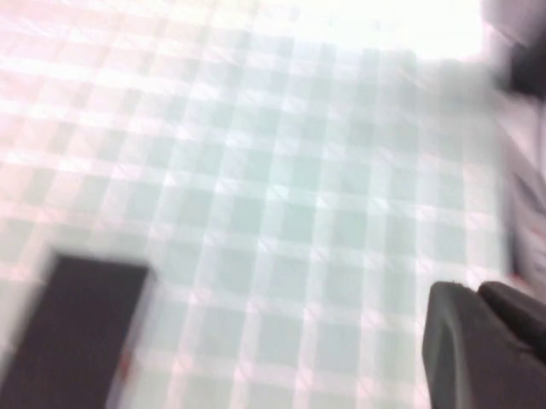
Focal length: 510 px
Is the spot at (303, 78) in excess of 29 cm from the lens? Return a boolean.

true

How far away from the viewer does the spot at (100, 93) sit? Use a full sentence.

The camera sees the spot at (100, 93) at a depth of 41.2 cm.

the spot at (139, 48) further than 20 cm from cam
Return a boolean.

true

Checking: how far is the spot at (156, 156) from the spot at (139, 48)? Use a full sentence.

The spot at (156, 156) and the spot at (139, 48) sit about 11.1 cm from each other.

How far does the camera sit from the spot at (156, 156)? Use a full sentence.

The camera sees the spot at (156, 156) at a depth of 38.7 cm.

Measure the spot at (35, 16) to the spot at (303, 78), straight line. Use a full sentence.

The actual distance between the spot at (35, 16) and the spot at (303, 78) is close to 23.7 cm.

